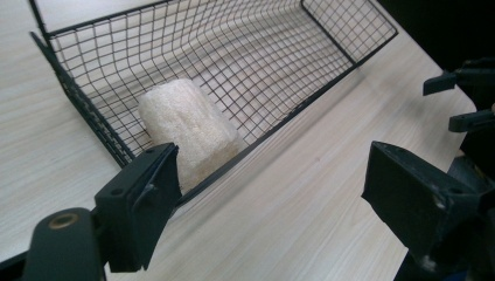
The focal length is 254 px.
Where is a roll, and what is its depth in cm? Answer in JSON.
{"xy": [189, 131], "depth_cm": 19.1}
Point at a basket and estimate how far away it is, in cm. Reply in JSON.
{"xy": [327, 40], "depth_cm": 40.6}
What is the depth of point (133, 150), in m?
0.230
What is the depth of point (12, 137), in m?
0.201
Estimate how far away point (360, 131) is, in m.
0.350
